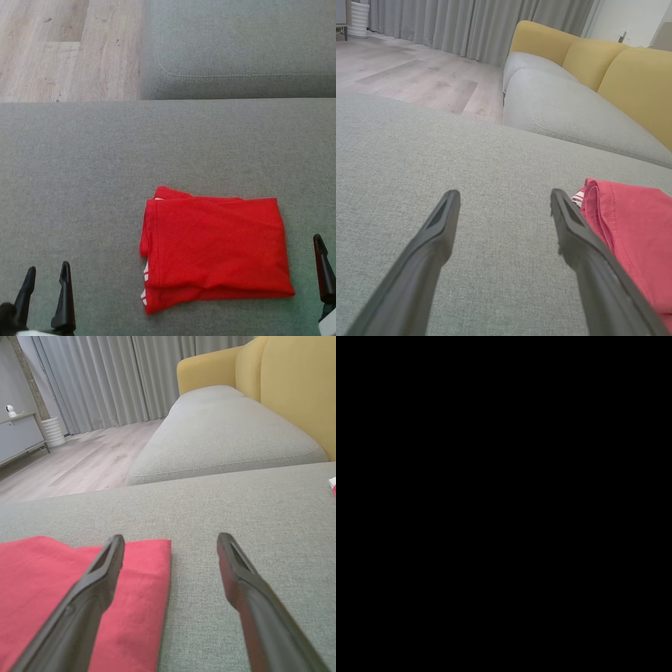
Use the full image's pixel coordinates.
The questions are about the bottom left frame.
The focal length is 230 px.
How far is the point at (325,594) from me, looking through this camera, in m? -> Around 0.183 m.
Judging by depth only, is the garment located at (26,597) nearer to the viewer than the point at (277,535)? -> Yes.
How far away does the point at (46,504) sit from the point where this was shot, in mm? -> Roughly 479 mm.
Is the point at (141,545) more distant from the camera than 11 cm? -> Yes.
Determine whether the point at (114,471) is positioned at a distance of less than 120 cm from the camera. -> No.
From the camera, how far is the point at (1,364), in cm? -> The point at (1,364) sits about 273.6 cm away.
